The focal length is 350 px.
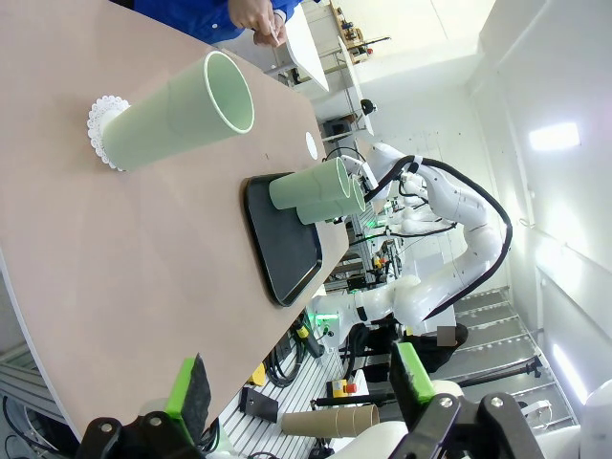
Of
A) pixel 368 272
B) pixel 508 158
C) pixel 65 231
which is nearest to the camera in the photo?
pixel 65 231

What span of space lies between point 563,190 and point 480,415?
366.2 centimetres

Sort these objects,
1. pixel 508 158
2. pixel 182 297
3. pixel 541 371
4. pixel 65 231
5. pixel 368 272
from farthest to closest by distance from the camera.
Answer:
pixel 508 158 > pixel 541 371 > pixel 368 272 > pixel 182 297 > pixel 65 231

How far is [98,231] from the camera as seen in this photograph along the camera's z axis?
0.312 m

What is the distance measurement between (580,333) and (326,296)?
3167 mm

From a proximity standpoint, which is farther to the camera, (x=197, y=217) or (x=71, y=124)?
(x=197, y=217)

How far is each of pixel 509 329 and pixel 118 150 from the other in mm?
5292

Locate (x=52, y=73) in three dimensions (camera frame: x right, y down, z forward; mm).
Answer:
(-266, -169, 267)

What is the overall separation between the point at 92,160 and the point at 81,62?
123 millimetres

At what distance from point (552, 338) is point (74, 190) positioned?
182.19 inches

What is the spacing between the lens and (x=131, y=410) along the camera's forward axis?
294 mm

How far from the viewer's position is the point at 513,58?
3.045 m

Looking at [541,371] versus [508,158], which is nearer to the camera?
[541,371]

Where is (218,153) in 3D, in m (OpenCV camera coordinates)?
(-0.147, -0.136, 0.569)

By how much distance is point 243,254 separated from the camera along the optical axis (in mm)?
583

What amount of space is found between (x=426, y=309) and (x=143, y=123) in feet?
3.208

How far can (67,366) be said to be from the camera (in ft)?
0.795

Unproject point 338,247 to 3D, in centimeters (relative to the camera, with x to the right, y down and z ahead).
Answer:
(11.5, 4.6, 115.7)

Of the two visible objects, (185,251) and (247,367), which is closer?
(185,251)

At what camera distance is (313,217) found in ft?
2.794

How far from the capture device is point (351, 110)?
4.091 metres

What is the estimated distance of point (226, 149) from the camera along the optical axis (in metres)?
0.592

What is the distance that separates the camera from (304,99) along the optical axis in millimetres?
1160
